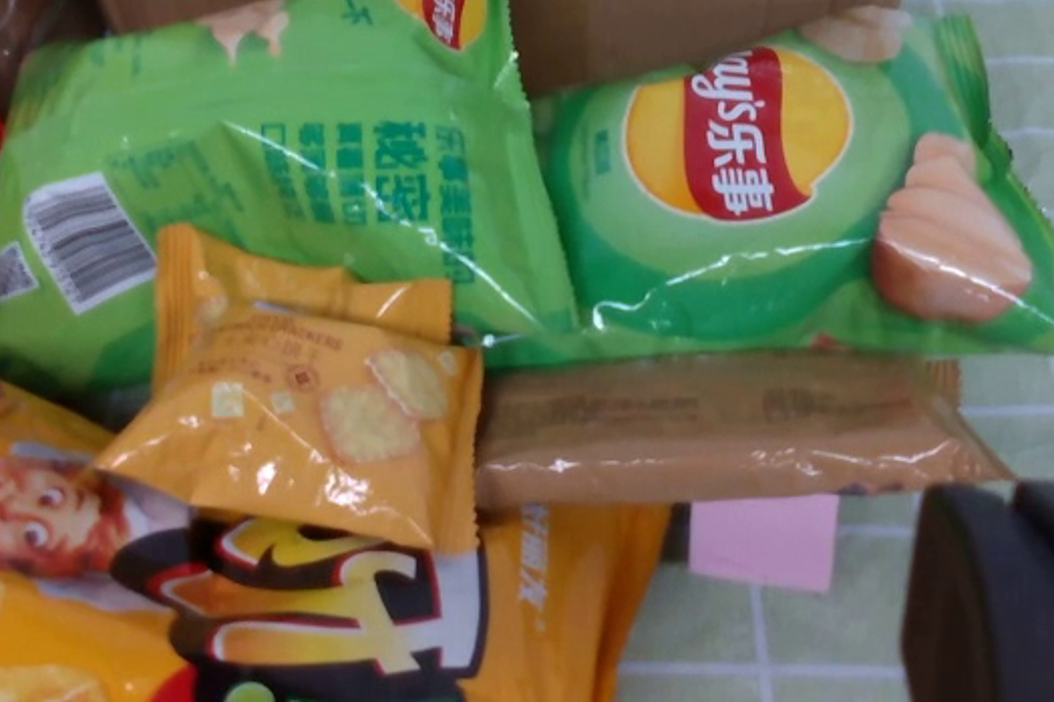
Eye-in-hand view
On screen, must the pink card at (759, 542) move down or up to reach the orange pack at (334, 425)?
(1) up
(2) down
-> 1
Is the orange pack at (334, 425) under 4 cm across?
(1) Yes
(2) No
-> 2
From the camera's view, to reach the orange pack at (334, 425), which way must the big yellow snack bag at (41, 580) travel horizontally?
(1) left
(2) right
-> 2
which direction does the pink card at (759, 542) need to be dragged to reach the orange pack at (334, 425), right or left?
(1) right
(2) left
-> 2
